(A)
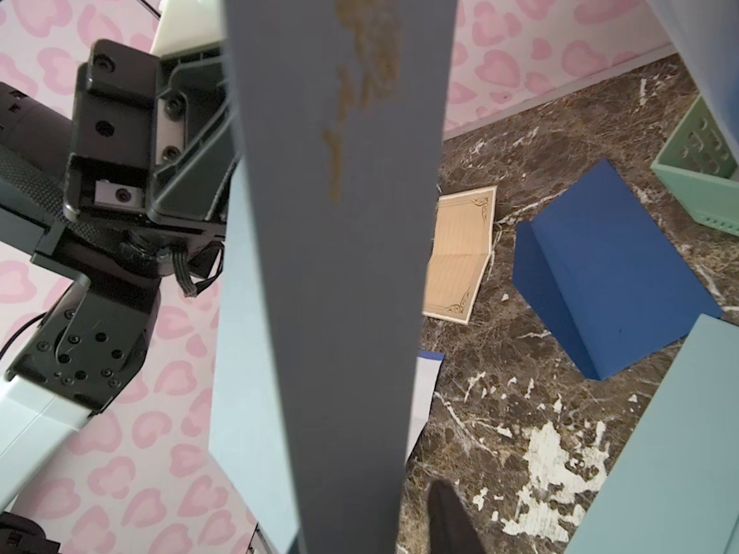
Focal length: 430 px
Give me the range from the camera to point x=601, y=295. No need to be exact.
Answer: About 431 millimeters.
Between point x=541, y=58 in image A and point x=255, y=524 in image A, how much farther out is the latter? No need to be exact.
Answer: About 222 millimeters.
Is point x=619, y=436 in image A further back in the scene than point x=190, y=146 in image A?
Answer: Yes.
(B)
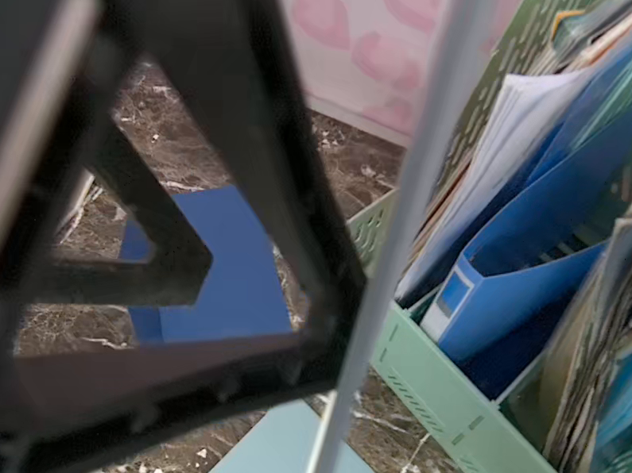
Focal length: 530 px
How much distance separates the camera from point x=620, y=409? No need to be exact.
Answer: The camera is 297 millimeters from point x=620, y=409.
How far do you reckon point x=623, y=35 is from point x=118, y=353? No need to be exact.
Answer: Somewhere around 286 millimeters.
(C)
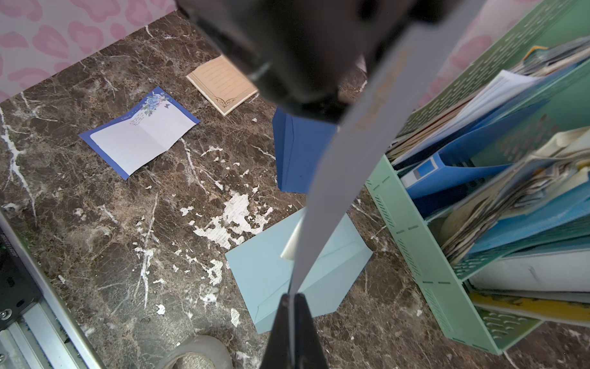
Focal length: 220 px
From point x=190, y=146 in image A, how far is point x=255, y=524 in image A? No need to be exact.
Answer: ~814 millimeters
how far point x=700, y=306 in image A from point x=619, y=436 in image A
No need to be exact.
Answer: Straight line: 122 millimeters.
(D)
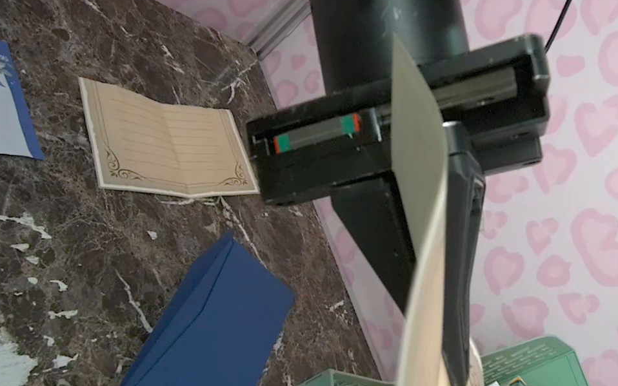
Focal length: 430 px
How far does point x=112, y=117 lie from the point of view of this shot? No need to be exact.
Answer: 557 millimeters.
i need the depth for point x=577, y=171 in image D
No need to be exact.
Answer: About 524 millimeters.
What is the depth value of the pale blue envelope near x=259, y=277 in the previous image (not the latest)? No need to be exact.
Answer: Looks like 352 millimeters.
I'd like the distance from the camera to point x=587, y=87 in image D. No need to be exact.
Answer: Its depth is about 525 millimeters.
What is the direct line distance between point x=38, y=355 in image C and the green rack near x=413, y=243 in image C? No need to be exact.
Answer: Best guess: 564 millimeters.
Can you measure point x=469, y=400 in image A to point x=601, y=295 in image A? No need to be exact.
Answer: Approximately 189 millimeters.
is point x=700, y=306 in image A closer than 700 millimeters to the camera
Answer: Yes.
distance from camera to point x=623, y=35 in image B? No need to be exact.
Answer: 275 millimeters.
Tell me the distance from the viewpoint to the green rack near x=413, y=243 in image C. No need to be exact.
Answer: Somewhere near 355 millimeters.
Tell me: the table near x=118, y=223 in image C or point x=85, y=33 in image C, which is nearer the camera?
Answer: That would be the table near x=118, y=223 in image C.
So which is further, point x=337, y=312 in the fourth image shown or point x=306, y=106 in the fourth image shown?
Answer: Point x=337, y=312 in the fourth image shown is farther.
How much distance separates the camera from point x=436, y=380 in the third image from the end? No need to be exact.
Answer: Close to 382 millimeters.
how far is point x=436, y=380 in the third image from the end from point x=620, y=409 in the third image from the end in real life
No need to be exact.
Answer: Around 117 millimeters.
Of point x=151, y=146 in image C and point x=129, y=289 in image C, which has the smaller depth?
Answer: Point x=129, y=289 in image C is nearer the lens.
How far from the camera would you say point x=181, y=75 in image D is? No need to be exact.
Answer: About 689 millimeters from the camera.
